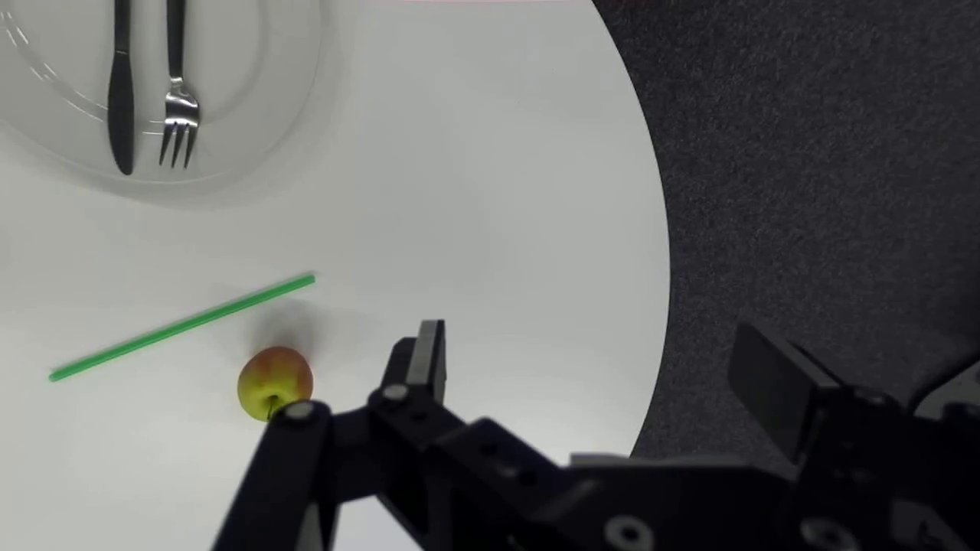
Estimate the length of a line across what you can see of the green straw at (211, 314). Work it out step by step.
Physical size ≈ 25.5 cm
Edge pixels: (48, 377), (314, 276)
Size in the image = √((314 − 48)² + (377 − 276)²) = 285 px
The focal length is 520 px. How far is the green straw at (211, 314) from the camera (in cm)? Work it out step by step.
Depth = focal length × physical size ÷ size in the image = 520 × 25.5 ÷ 285 = 46.5 cm
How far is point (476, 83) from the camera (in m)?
0.47
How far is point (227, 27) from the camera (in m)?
0.41
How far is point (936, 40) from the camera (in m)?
1.31
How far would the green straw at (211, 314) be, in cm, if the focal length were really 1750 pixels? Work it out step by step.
Depth = focal length × physical size ÷ size in the image = 1750 × 25.5 ÷ 285 = 156.6 cm
